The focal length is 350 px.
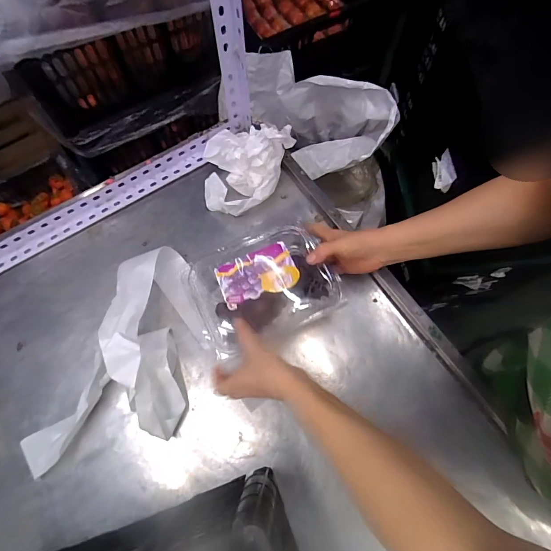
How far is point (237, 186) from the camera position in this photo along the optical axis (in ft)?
2.04

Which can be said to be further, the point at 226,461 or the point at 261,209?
the point at 261,209

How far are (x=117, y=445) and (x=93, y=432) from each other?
0.04m

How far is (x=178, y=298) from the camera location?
560 mm

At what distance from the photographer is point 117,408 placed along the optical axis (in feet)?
1.67

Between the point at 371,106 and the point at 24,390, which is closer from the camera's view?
the point at 24,390

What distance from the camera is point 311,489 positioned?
46.0 cm

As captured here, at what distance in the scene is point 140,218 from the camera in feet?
2.06

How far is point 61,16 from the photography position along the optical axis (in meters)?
0.55

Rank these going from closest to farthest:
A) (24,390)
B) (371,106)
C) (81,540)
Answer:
1. (81,540)
2. (24,390)
3. (371,106)

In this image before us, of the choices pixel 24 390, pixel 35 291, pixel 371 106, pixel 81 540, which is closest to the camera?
pixel 81 540

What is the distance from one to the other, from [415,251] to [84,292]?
1.707 ft

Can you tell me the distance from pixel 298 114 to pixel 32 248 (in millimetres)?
621

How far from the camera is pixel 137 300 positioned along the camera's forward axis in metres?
0.48

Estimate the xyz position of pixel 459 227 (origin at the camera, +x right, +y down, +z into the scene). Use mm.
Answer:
(226, -58, 438)

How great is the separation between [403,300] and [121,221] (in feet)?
1.64

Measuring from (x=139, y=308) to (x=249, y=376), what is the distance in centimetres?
19.0

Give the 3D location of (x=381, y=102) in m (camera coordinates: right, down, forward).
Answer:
(0.211, -0.347, 0.721)

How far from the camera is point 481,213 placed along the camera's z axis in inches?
16.70

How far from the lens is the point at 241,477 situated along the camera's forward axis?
0.47m

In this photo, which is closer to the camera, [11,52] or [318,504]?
[318,504]

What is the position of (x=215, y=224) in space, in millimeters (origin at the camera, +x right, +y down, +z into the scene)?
(-110, -91, 627)

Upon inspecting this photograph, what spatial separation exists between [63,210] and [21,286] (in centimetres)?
14.6
